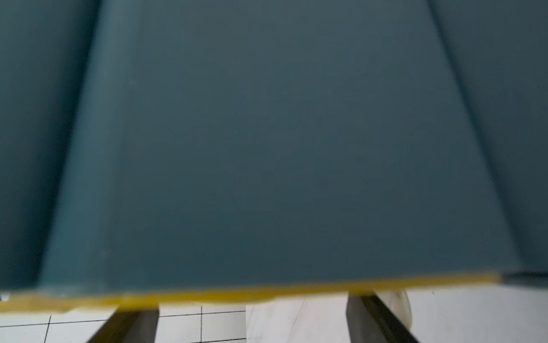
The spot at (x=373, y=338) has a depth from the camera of 8.5 cm.
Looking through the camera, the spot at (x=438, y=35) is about 6.0 cm away.
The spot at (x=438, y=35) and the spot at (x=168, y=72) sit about 5.5 cm from each other.
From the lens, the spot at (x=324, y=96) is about 4.7 cm away.
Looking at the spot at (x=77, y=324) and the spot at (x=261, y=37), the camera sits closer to the spot at (x=261, y=37).
